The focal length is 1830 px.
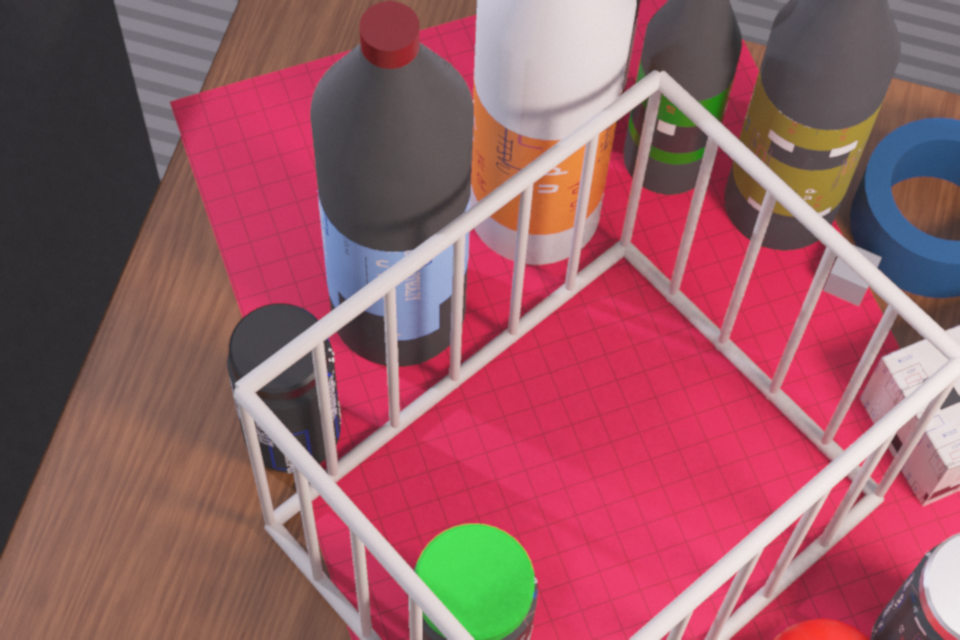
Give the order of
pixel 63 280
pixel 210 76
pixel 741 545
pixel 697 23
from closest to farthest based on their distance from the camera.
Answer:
pixel 741 545
pixel 697 23
pixel 210 76
pixel 63 280

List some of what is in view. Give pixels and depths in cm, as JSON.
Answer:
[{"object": "jar", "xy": [480, 583], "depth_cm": 99.3}]

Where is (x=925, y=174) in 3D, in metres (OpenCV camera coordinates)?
(0.302, -0.099, 1.239)

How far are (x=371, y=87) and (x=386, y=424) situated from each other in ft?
0.917

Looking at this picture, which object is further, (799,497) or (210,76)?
(210,76)

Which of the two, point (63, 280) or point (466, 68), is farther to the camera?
point (63, 280)

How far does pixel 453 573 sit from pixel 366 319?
0.190 metres

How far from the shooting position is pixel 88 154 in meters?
1.539

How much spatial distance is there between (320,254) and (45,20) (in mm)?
329

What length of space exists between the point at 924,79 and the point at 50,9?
1.106 meters

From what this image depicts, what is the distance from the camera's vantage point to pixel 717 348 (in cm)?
117.8

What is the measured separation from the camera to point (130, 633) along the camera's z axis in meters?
1.088

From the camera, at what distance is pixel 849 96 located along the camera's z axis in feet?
3.431

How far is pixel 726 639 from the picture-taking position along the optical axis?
3.562ft

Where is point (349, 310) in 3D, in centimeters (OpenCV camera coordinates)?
(-6.8, -0.5, 95.2)

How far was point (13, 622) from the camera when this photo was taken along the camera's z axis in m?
1.089

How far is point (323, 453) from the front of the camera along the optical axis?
112.2 cm

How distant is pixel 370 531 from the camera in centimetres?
89.8
